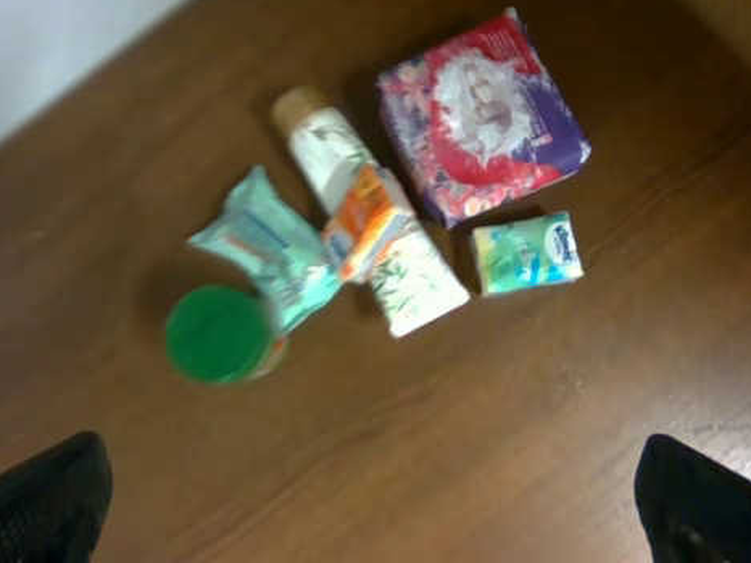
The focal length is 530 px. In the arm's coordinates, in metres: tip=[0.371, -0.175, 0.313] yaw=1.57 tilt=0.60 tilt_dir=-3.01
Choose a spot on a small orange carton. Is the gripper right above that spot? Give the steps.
Small orange carton: at (374, 213)
Spot straight below the gripper: (405, 383)
Offset right in the picture: about -0.019 m
Offset up in the picture: about 0.119 m
Picture right, in the arm's axes = (cos(yaw), sin(yaw)) = (cos(1.57), sin(1.57)) = (0.001, 1.000)
Picture up, in the arm's axes = (-sin(yaw), cos(yaw)) = (-1.000, 0.001)
Move = offset right * picture right + offset up * picture up = -0.019 * (0.001, 1.000) + 0.119 * (-1.000, 0.001) = (-0.119, -0.019) m
Target = tip + move = (0.371, -0.175) + (-0.119, -0.019) = (0.252, -0.194) m
Distance to move = sqrt((-0.119)^2 + (-0.019)^2) = 0.121 m
Lined up (within 0.02 m)? 0.121 >= 0.02, so no
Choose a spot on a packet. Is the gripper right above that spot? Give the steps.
Packet: at (260, 234)
Spot straight below the gripper: (405, 383)
Offset right in the picture: about -0.114 m
Offset up in the picture: about 0.116 m
Picture right, in the arm's axes = (cos(yaw), sin(yaw)) = (cos(1.57), sin(1.57)) = (0.001, 1.000)
Picture up, in the arm's axes = (-sin(yaw), cos(yaw)) = (-1.000, 0.001)
Move = offset right * picture right + offset up * picture up = -0.114 * (0.001, 1.000) + 0.116 * (-1.000, 0.001) = (-0.116, -0.114) m
Target = tip + move = (0.371, -0.175) + (-0.116, -0.114) = (0.255, -0.289) m
Distance to move = sqrt((-0.116)^2 + (-0.114)^2) = 0.163 m
Lined up (within 0.02 m)? 0.163 >= 0.02, so no
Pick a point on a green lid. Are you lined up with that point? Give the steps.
Green lid: at (219, 336)
Spot straight below the gripper: (405, 383)
Offset right in the picture: about -0.124 m
Offset up in the picture: about 0.033 m
Picture right, in the arm's axes = (cos(yaw), sin(yaw)) = (cos(1.57), sin(1.57)) = (0.001, 1.000)
Picture up, in the arm's axes = (-sin(yaw), cos(yaw)) = (-1.000, 0.001)
Move = offset right * picture right + offset up * picture up = -0.124 * (0.001, 1.000) + 0.033 * (-1.000, 0.001) = (-0.033, -0.124) m
Target = tip + move = (0.371, -0.175) + (-0.033, -0.124) = (0.338, -0.299) m
Distance to move = sqrt((-0.033)^2 + (-0.124)^2) = 0.128 m
Lined up (within 0.02 m)? 0.128 >= 0.02, so no
